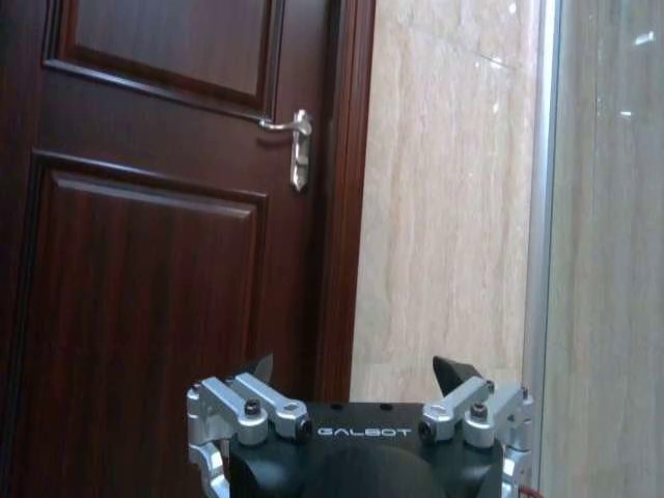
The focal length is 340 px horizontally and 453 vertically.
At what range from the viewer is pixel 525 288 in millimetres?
878

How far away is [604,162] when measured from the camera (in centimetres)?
99.4

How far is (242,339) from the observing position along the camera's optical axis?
0.75 m

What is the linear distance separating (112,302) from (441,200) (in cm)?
73.9

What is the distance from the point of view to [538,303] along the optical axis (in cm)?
85.3

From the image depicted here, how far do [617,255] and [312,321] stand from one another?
0.94 metres

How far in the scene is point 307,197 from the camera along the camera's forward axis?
0.80 m

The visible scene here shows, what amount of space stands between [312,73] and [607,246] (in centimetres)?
93.0

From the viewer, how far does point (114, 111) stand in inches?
26.68

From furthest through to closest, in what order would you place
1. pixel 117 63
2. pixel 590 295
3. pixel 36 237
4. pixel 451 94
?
pixel 590 295 → pixel 451 94 → pixel 117 63 → pixel 36 237

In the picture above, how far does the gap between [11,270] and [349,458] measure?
0.80 m

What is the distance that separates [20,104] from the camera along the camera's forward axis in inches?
24.71

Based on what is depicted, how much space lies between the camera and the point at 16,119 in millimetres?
625

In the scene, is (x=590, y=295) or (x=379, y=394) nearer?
(x=379, y=394)

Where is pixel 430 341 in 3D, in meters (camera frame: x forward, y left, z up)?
(0.784, -0.215, -0.155)

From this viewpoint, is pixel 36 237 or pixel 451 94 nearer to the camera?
pixel 36 237

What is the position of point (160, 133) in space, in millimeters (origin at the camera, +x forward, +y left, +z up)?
(705, 378, 192)

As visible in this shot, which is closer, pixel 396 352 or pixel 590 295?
pixel 396 352

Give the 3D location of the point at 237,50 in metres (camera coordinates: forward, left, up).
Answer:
(0.762, 0.232, 0.350)

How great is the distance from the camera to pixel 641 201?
3.461ft

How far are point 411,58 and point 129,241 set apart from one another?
2.286 ft

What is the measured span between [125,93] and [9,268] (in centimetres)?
32.5

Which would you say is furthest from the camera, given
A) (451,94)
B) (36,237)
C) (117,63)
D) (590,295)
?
(590,295)
